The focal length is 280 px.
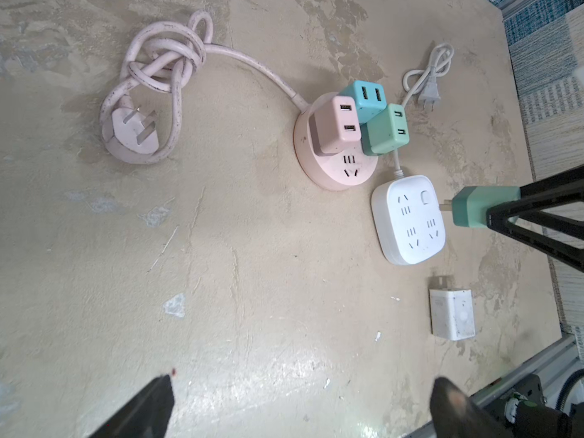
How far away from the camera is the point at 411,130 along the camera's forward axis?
0.408 m

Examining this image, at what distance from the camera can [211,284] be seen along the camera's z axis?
0.814 feet

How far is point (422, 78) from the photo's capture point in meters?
0.416

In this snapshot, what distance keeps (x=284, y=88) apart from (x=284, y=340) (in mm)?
242

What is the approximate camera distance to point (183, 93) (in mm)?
253

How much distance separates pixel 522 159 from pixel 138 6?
73.2 cm

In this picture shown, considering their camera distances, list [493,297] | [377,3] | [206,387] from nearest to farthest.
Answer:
[206,387] < [377,3] < [493,297]

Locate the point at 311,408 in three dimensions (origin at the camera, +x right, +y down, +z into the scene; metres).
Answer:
(0.019, 0.171, 0.281)

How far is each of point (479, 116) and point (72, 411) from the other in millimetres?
675

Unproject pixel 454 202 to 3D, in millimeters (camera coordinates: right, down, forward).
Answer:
(149, -14, 250)

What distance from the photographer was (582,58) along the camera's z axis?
54.9cm

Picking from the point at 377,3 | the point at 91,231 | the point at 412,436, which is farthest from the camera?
the point at 377,3

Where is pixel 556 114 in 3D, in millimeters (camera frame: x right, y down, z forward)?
(594, -220, 590)

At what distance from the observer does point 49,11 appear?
0.212 m

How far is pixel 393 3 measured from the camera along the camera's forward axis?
425 millimetres

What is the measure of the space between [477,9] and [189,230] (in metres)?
0.742

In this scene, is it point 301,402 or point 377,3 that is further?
point 377,3

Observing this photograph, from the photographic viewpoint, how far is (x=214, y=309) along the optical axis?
9.75 inches

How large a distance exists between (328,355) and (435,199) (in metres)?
0.231

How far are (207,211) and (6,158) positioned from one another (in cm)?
13.5

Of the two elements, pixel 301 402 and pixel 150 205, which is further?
pixel 301 402

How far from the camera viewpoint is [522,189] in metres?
0.236

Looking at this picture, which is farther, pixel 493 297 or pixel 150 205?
pixel 493 297
